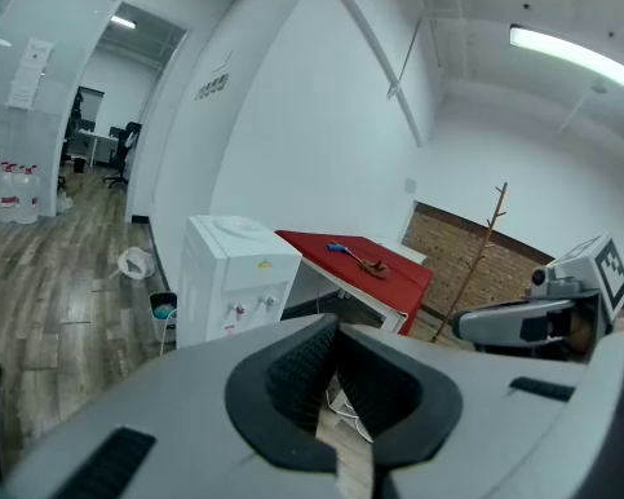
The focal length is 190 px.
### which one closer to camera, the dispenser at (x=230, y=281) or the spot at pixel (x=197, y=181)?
The dispenser at (x=230, y=281) is the nearer one.

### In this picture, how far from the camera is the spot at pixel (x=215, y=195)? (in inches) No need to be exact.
It's about 30 inches away.

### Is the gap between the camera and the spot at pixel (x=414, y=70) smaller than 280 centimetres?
Yes.

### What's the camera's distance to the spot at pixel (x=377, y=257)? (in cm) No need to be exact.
It's about 130 centimetres away.

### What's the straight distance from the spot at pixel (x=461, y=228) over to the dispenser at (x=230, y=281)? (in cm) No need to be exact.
Just about 282 centimetres.

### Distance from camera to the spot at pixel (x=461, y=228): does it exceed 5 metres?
No.

